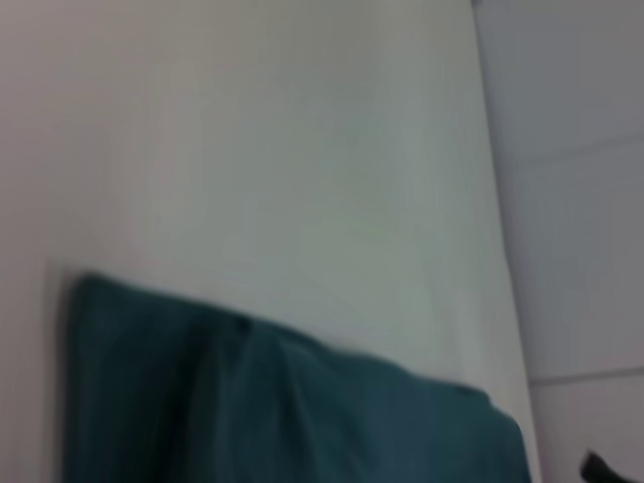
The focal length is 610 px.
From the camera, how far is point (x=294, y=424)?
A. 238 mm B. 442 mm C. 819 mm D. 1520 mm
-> A.
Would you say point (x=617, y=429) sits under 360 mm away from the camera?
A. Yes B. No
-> B.
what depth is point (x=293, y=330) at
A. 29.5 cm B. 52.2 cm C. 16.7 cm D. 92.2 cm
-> A.
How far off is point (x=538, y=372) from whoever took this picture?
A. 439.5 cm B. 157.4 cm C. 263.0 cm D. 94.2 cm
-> D.
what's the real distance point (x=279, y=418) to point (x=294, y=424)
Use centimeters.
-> 1.1 cm
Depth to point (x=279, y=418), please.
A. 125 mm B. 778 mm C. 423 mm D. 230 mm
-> D.
